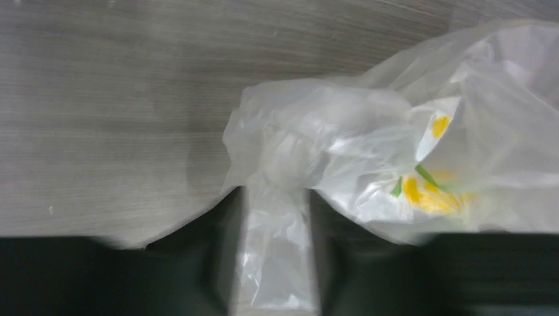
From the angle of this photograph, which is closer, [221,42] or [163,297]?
[163,297]

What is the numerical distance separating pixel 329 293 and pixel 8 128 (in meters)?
0.169

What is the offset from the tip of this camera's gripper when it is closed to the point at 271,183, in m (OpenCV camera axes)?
(-0.002, -0.003, 0.031)

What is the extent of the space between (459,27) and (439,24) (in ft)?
0.093

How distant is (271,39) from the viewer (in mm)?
185

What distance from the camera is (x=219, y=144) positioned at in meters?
0.191

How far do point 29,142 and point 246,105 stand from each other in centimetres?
11.8

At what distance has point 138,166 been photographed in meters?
0.173

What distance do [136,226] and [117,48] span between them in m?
0.108

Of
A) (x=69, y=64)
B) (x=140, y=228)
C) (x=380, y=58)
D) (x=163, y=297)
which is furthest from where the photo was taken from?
(x=380, y=58)

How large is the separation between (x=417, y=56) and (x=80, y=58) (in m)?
0.239

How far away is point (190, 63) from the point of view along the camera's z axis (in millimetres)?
168

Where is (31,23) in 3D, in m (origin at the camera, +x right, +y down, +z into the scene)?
(-0.116, -0.063, 0.132)

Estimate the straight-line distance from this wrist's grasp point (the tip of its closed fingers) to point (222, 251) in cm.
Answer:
6.2

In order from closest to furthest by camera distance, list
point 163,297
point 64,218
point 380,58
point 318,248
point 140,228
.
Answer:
point 163,297 < point 318,248 < point 64,218 < point 140,228 < point 380,58

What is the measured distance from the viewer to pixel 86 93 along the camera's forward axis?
150 mm

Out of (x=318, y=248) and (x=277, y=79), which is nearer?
(x=318, y=248)

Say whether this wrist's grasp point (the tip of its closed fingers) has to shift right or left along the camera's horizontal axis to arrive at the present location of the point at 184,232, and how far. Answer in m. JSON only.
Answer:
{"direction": "left", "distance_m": 0.026}

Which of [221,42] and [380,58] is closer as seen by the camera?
[221,42]

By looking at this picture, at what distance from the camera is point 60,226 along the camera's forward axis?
0.537 feet

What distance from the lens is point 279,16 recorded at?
182 millimetres

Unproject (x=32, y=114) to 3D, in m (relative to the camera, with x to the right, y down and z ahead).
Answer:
(-0.125, -0.022, 0.142)

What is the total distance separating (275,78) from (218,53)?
4.1 cm

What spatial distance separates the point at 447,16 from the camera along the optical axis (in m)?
0.248

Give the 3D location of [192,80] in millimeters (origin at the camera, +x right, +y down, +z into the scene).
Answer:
(-53, -47, 171)

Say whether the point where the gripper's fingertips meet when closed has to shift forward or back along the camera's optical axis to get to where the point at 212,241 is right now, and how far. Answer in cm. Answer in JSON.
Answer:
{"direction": "back", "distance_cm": 6.9}

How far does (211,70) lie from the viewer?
0.572ft
